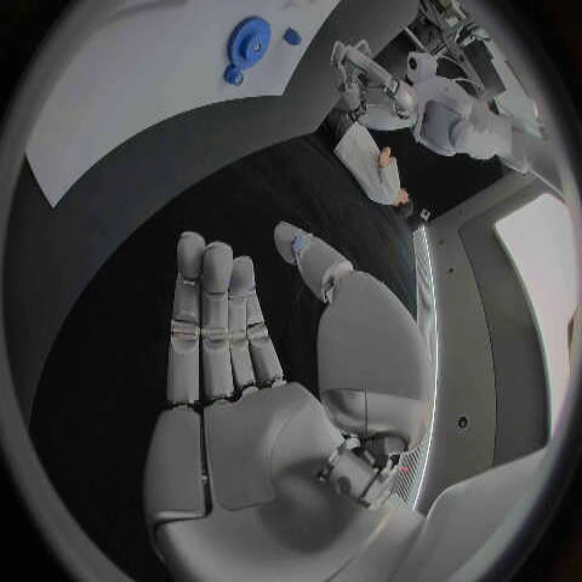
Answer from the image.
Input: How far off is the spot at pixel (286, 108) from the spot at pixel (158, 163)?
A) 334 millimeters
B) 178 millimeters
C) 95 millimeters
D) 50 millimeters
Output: A)
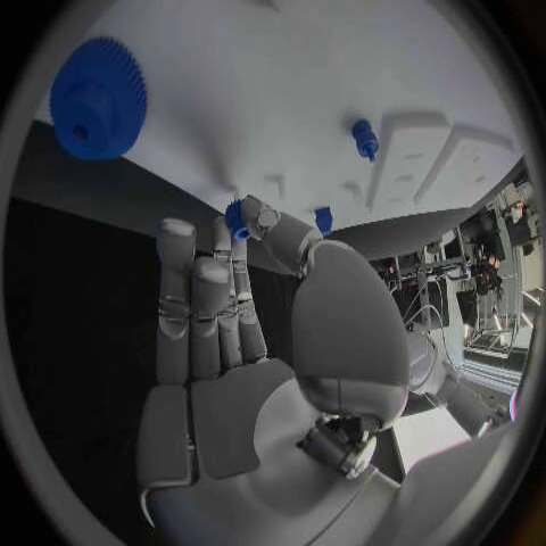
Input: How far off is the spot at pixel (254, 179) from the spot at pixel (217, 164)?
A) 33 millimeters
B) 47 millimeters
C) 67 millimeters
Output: A)
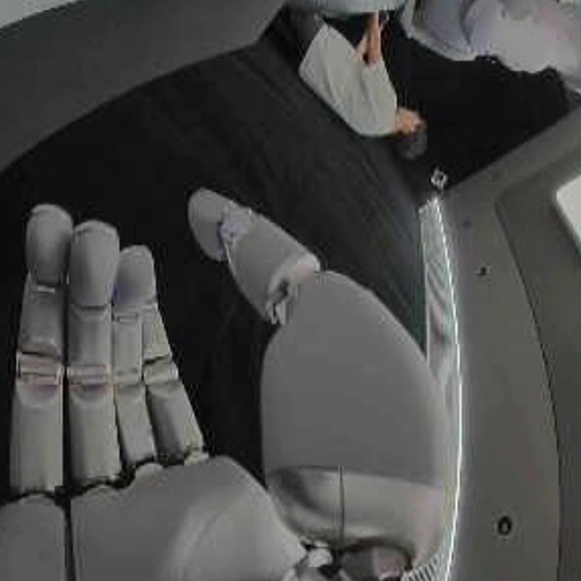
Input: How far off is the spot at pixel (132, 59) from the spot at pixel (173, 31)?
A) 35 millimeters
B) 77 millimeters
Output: B)
